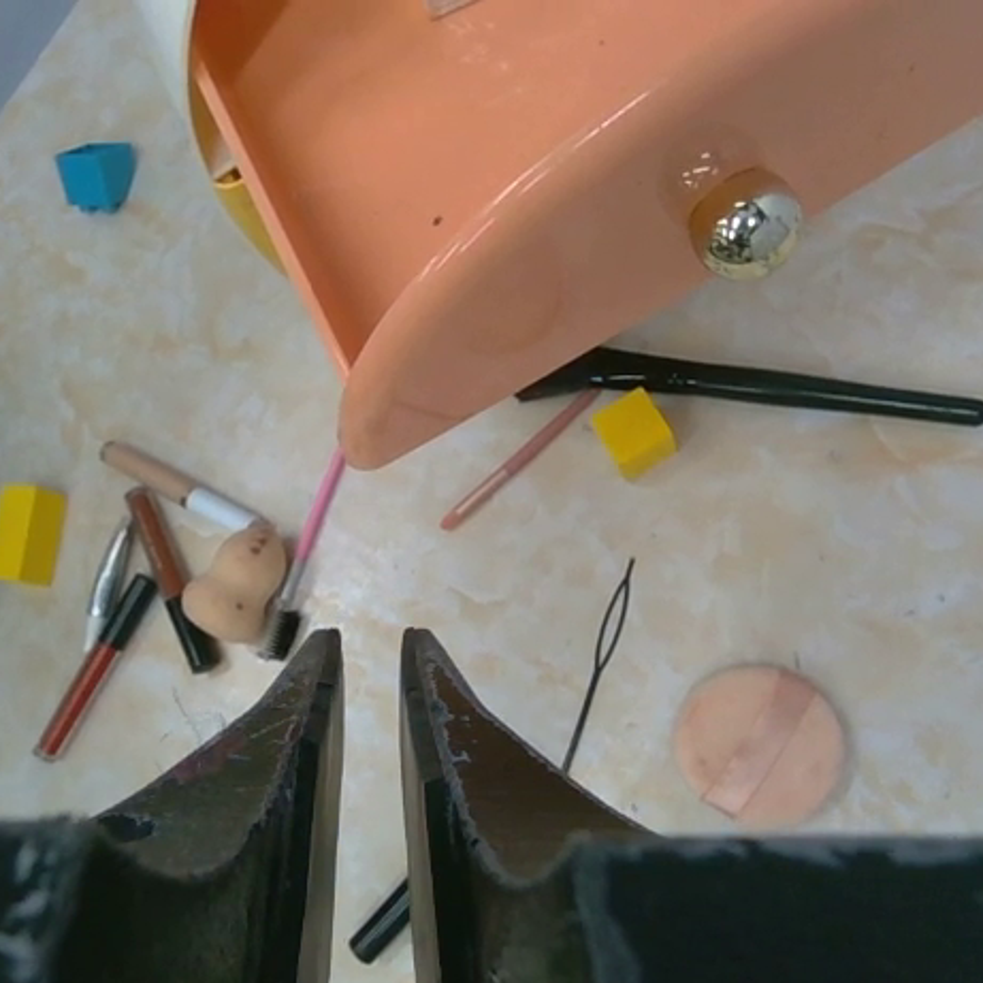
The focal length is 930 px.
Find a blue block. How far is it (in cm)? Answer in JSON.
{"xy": [99, 165], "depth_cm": 51.6}
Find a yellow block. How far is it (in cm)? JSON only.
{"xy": [28, 510], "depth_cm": 47.8}
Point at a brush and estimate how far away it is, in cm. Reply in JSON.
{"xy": [280, 617], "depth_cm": 43.2}
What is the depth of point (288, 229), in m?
0.242
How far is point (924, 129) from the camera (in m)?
0.209
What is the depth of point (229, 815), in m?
0.076
